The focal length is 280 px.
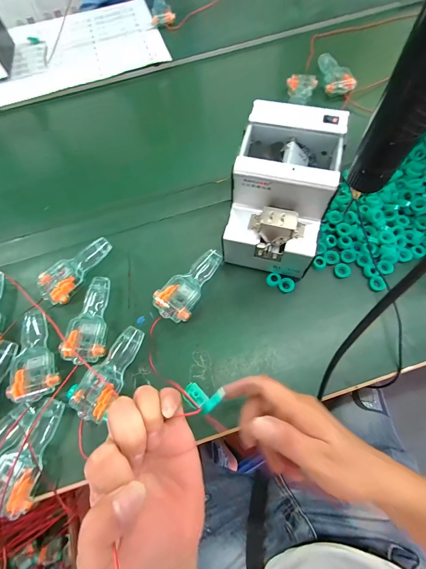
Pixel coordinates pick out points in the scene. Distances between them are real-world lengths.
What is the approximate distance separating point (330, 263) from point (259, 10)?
93.0 centimetres

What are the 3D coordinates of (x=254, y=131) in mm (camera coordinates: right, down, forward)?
(56, -205, 378)

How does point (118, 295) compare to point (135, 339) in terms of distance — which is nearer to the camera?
point (135, 339)

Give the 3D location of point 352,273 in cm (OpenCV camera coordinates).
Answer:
(21.7, -1.7, 43.5)

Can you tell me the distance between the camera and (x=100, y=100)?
94.4 cm

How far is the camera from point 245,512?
0.43m

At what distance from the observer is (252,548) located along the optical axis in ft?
1.30

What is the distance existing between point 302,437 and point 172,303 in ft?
0.80

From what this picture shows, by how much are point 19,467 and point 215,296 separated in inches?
12.63

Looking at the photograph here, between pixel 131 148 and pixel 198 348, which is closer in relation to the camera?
pixel 198 348

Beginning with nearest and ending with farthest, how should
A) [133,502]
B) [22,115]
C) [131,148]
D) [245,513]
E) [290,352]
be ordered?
1. [133,502]
2. [290,352]
3. [245,513]
4. [22,115]
5. [131,148]

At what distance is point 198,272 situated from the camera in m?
0.42

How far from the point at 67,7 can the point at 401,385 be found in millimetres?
2337

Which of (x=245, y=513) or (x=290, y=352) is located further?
(x=245, y=513)

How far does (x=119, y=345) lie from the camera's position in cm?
38.7

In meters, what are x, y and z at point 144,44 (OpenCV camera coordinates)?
(-0.180, -0.626, 0.732)

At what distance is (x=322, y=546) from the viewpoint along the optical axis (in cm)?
35.8

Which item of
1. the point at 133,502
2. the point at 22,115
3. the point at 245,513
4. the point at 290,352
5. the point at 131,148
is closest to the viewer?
the point at 133,502

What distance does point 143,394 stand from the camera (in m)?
0.23

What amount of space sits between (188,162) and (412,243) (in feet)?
3.25

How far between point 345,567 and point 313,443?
24.1 cm

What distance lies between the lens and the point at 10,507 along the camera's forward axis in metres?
0.32

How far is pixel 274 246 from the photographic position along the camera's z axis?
37.5cm
